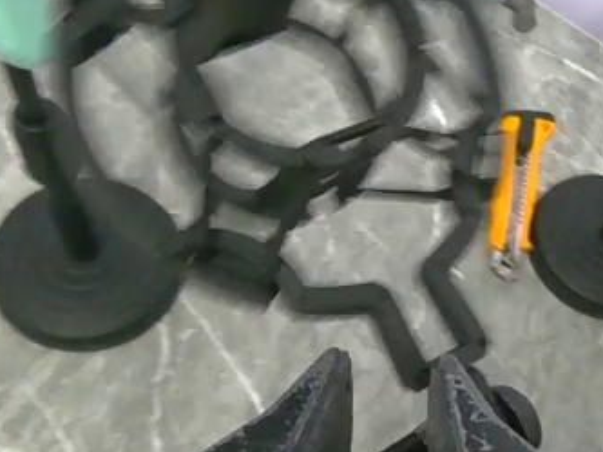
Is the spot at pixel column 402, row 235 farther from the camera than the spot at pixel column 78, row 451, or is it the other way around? spot at pixel column 402, row 235
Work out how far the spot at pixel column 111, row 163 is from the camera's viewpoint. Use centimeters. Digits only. 52.8
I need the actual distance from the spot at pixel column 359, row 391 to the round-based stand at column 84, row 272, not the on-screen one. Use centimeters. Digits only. 17.3
